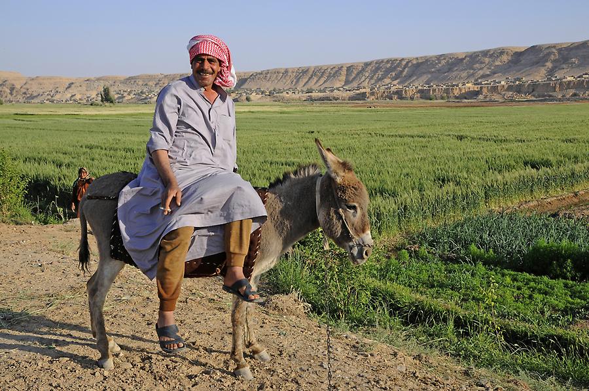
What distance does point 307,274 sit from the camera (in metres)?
7.13

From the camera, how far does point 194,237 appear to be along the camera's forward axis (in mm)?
3781

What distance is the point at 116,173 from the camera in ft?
14.4

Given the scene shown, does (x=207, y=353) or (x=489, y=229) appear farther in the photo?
(x=489, y=229)

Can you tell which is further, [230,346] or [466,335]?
[466,335]

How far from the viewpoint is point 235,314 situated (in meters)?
4.13

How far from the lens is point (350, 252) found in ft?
12.9

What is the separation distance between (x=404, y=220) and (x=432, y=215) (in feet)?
3.66

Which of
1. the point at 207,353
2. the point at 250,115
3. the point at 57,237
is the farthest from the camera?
the point at 250,115

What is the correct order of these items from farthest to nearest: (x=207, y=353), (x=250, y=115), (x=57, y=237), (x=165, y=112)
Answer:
(x=250, y=115)
(x=57, y=237)
(x=207, y=353)
(x=165, y=112)

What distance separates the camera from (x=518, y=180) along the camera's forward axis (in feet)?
48.2

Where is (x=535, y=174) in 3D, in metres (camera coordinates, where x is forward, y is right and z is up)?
(15.41, 6.84, 0.60)

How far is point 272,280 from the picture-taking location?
7.19 metres

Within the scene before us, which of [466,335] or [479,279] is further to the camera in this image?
[479,279]

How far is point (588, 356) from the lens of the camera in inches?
209

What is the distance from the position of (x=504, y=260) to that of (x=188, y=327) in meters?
5.55

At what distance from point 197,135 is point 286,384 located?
1.95m

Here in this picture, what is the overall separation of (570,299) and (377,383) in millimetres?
3918

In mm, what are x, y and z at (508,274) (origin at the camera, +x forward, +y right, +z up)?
(7824, 3086, -1139)

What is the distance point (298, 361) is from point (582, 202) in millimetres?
12423

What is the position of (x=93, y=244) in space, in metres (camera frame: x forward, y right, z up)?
(8.59, -3.18, -0.78)

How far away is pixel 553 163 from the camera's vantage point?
17.5m

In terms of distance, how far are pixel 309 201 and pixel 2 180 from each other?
29.5 ft
